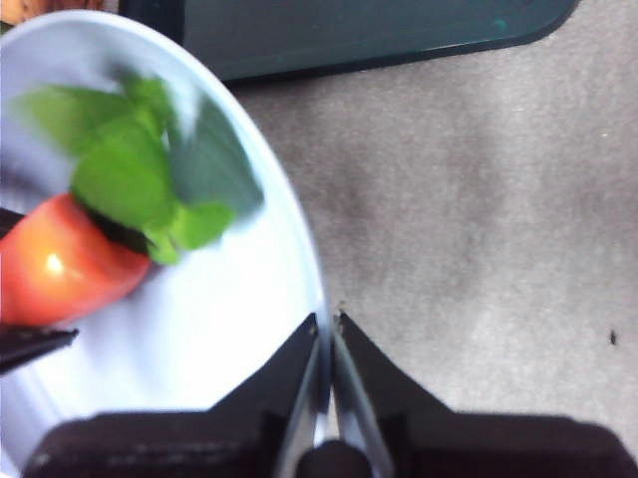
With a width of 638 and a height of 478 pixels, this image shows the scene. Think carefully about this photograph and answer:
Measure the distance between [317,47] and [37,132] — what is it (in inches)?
5.40

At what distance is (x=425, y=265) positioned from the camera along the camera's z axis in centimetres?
21.2

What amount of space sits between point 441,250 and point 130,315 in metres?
0.138

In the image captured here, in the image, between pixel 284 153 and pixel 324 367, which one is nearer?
pixel 324 367

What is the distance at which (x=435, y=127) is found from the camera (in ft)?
0.701

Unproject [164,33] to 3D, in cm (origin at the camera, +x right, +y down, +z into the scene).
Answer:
(-10.3, -13.0, 28.7)

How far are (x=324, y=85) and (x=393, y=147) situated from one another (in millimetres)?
54

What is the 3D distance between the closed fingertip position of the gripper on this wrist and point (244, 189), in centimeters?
6.1

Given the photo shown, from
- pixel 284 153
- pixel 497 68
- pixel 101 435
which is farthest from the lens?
pixel 284 153

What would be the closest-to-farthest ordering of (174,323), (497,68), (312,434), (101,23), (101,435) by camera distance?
(101,435) → (312,434) → (101,23) → (174,323) → (497,68)

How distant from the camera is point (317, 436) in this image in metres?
0.113

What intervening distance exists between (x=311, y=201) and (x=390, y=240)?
49 mm

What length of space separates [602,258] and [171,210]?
0.546 ft

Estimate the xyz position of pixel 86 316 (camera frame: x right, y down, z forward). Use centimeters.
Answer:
(-10.2, 3.3, 19.1)

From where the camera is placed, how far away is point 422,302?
0.694ft

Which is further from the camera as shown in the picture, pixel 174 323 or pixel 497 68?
pixel 497 68

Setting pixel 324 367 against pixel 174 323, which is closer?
pixel 324 367

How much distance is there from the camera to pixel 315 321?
0.396 feet

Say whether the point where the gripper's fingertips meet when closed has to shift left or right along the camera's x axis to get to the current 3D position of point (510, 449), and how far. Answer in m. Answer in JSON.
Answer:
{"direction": "right", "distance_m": 0.021}

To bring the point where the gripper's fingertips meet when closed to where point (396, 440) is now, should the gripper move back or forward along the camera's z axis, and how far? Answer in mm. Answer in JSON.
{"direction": "back", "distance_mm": 61}

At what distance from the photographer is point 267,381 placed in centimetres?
8.9

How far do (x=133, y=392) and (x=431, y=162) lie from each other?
0.542 feet

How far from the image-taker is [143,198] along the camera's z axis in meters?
0.152

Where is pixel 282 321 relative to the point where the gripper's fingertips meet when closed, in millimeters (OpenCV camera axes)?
(-16, -1, 28)

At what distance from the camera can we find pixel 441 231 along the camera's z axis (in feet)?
0.687

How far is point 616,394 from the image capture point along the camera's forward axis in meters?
0.176

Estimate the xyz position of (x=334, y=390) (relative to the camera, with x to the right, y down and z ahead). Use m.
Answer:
(0.002, 0.040, 0.118)
